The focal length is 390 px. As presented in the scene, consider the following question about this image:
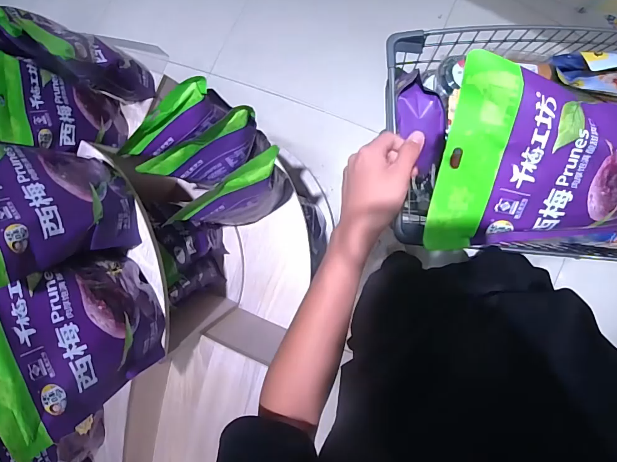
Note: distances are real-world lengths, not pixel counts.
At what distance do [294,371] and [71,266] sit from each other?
0.265 m

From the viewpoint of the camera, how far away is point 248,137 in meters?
0.611

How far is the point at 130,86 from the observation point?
22.10 inches

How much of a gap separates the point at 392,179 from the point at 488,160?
0.100m

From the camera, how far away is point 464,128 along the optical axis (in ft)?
1.011

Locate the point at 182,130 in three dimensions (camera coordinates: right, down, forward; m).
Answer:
(-0.215, -0.168, 0.608)

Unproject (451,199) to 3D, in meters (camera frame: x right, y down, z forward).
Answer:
(0.136, -0.031, 0.351)

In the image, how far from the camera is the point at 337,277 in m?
0.385

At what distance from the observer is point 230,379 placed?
0.630m

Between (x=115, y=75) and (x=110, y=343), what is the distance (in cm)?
38.7

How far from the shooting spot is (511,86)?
10.53 inches

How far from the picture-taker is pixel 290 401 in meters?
0.372

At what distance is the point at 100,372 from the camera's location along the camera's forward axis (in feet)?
1.142

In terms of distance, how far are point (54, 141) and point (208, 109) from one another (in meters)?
0.262

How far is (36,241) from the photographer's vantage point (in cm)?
30.3

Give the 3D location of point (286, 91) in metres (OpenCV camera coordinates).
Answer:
(-0.086, -0.489, 1.297)

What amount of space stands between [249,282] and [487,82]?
0.652 m
